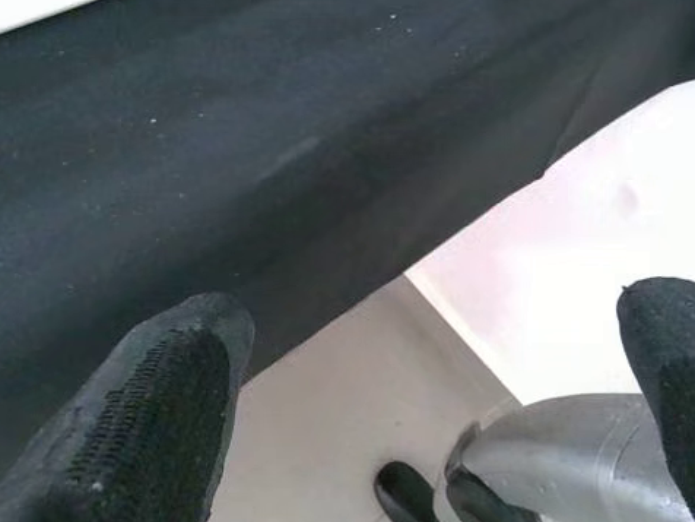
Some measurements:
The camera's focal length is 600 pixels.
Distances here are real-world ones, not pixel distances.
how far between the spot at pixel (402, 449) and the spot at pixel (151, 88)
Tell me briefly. Estimated: 29.4 inches.
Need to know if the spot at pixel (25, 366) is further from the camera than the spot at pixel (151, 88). no
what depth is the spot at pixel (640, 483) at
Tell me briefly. Estimated at 13.6 inches.
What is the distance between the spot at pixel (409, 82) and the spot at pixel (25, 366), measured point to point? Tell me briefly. About 5.8 inches, straight-line.
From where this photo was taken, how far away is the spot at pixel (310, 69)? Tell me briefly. Depth: 8.1 inches.
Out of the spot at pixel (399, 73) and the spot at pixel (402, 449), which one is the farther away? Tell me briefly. My answer is the spot at pixel (402, 449).
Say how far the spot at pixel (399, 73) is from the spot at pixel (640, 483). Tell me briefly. That's roughly 11.3 inches.
